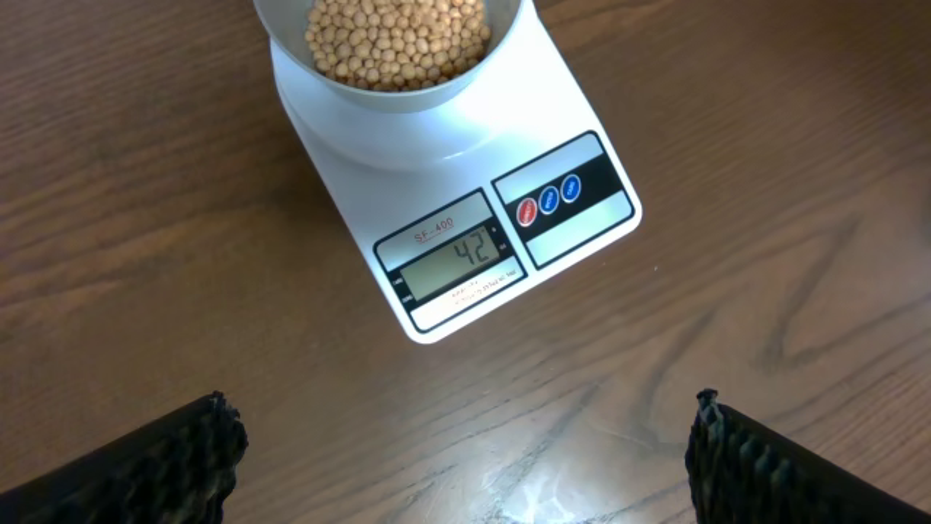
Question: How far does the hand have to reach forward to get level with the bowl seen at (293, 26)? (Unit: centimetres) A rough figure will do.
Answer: It's 18 centimetres.

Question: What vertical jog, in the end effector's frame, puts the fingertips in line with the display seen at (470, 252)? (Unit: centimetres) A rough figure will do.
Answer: It's 4 centimetres down.

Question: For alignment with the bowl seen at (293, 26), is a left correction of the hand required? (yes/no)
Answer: Yes

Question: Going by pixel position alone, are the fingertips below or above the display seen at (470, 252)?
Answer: The fingertips appear below the display seen at (470, 252) in the image.

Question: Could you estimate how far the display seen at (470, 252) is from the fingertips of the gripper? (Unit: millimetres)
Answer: The display seen at (470, 252) is 167 millimetres away.

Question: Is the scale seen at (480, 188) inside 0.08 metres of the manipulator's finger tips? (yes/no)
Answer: No

